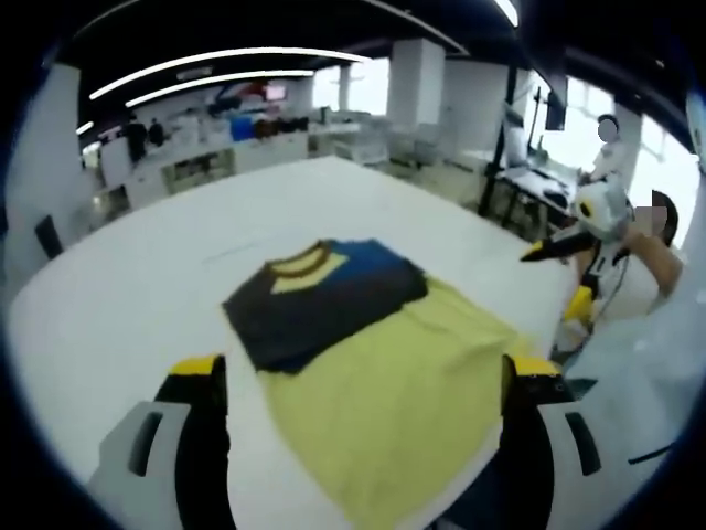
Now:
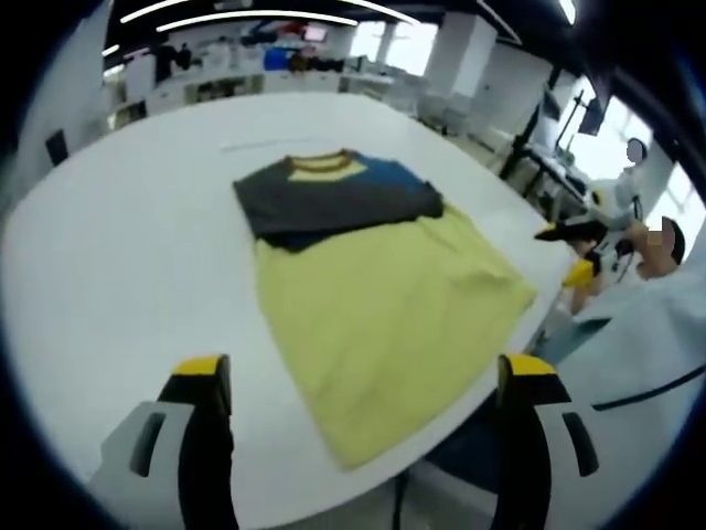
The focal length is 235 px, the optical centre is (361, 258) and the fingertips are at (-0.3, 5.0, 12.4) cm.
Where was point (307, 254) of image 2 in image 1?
[305, 374]
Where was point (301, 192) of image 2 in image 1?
[287, 306]
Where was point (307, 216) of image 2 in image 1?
[297, 336]
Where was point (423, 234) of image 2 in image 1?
[410, 323]
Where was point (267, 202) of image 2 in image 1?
[257, 322]
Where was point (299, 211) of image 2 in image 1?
[289, 330]
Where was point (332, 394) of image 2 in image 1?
[353, 491]
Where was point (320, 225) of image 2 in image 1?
[311, 344]
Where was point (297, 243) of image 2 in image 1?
[294, 364]
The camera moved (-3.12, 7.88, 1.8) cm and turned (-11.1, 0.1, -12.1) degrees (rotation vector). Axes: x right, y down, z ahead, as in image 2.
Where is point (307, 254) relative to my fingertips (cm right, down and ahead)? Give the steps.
In image 1: (305, 374)
Lens distortion: too large to triangulate
Depth by eye ≈ 26.0 cm
Right of the camera = (x − centre x) × depth ÷ focal length = (307 − 361) × 26.0 ÷ 235 = -6.0 cm
Down from the camera = (y − centre y) × depth ÷ focal length = (254 − 258) × 26.0 ÷ 235 = -0.4 cm
Offset = (right, down, depth) − fingertips = (-6.0, -0.4, 26.0) − (-0.3, 5.0, 12.4) = (-5.7, -5.4, 13.6) cm
If I closed now, would that point be between the fingertips? no
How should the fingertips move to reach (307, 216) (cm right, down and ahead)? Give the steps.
In image 1: (297, 336)
Lens distortion: too large to triangulate
Depth by eye ≈ 29.1 cm
Right of the camera ≈ -6.9 cm
Down from the camera ≈ -5.2 cm
Offset = (right, down, depth) − fingertips = (-6.9, -5.2, 29.1) − (-0.3, 5.0, 12.4) = (-6.6, -10.2, 16.7) cm
If I closed now, would that point be between the fingertips? no
